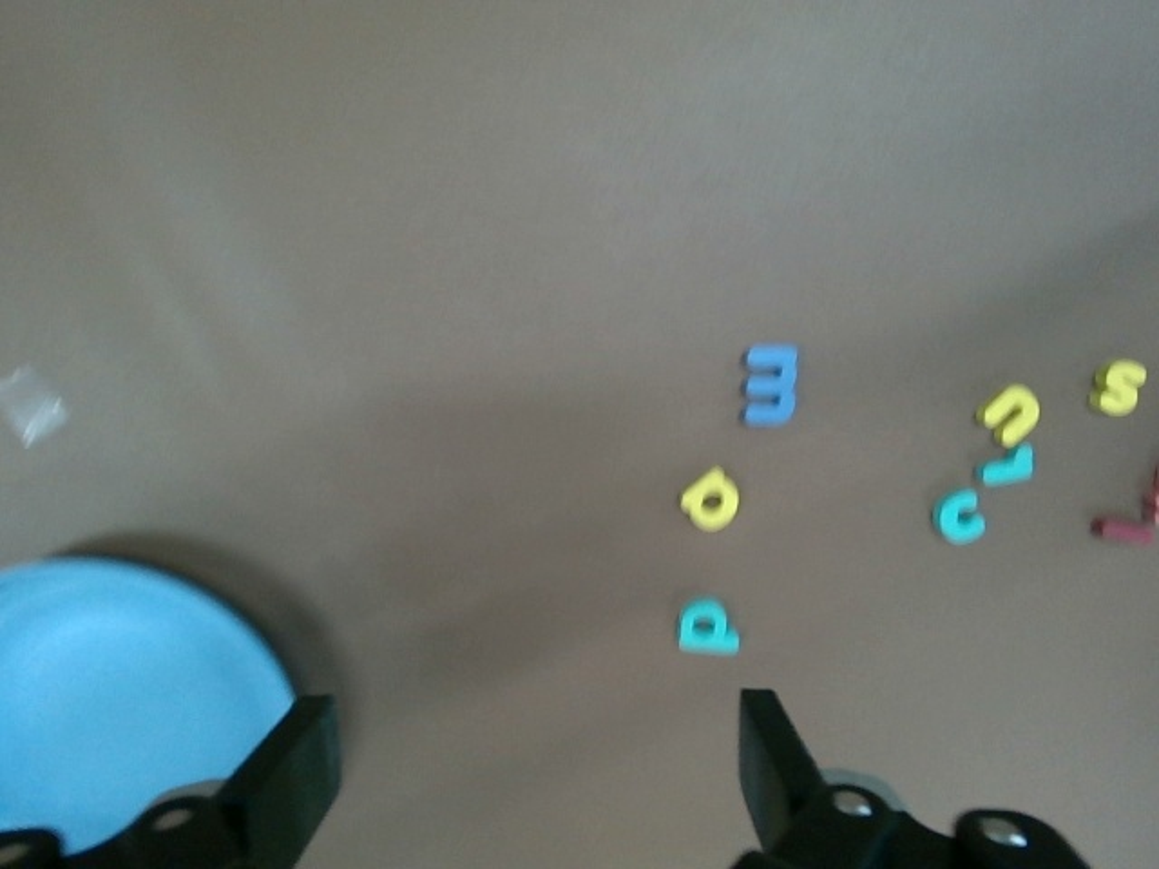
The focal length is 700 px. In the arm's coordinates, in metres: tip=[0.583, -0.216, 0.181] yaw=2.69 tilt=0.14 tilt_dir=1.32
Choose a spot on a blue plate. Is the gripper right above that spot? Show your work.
Blue plate: at (138, 688)
Going straight down, the gripper lands at: (554, 483)
Error right in the picture ~ -0.217 m
Error up in the picture ~ -0.104 m
Picture right, in the arm's axes = (cos(yaw), sin(yaw)) = (cos(2.69), sin(2.69)) = (-0.900, 0.436)
Picture up, in the arm's axes = (-sin(yaw), cos(yaw)) = (-0.436, -0.900)
Move = error right * picture right + error up * picture up = -0.217 * (-0.900, 0.436) + (-0.104) * (-0.436, -0.900) = (0.241, -0.001) m
Goal = tip + move = (0.583, -0.216) + (0.241, -0.001) = (0.824, -0.217) m
Distance to move = sqrt(0.241**2 + (-0.001)**2) = 0.241 m
Lined up (within 0.02 m)? 0.241 >= 0.02, so no
